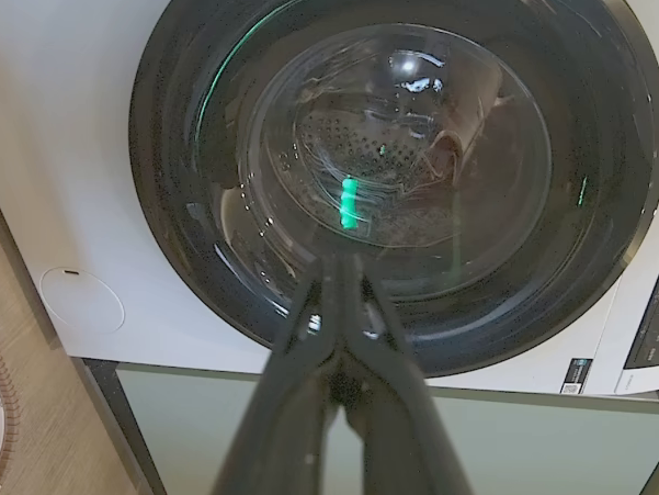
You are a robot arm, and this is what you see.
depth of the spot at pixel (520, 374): 25 inches
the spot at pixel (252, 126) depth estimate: 20 inches
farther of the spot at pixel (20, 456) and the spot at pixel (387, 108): The spot at pixel (20, 456)
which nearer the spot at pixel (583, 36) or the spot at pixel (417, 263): The spot at pixel (583, 36)
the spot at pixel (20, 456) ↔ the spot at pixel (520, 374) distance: 26 inches
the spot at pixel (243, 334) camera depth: 24 inches
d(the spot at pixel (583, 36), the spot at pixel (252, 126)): 11 inches
